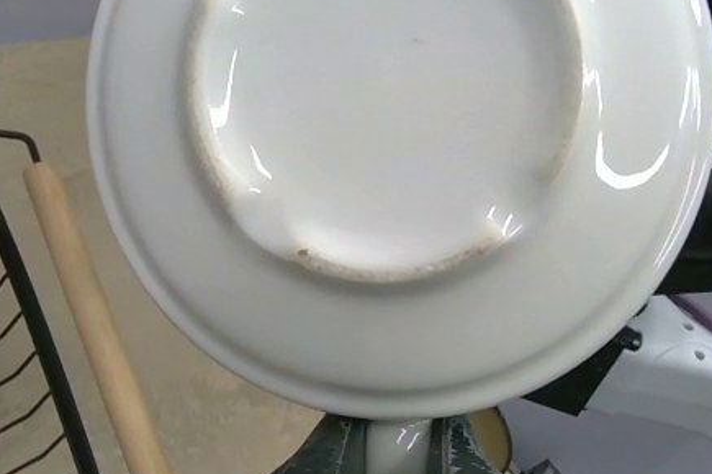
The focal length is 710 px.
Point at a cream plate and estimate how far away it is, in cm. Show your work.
Position in the image: (403, 76)
Opposite edges: (94, 156), (711, 156)
Span in the image = 711 - 94 = 617 px
Real span: about 10.1 cm
Depth = focal length * real span / span in the image = 710 * 10.1 / 617 = 11.6 cm
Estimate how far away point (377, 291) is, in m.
0.109
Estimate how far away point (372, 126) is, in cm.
10.7
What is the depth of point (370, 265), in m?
0.106
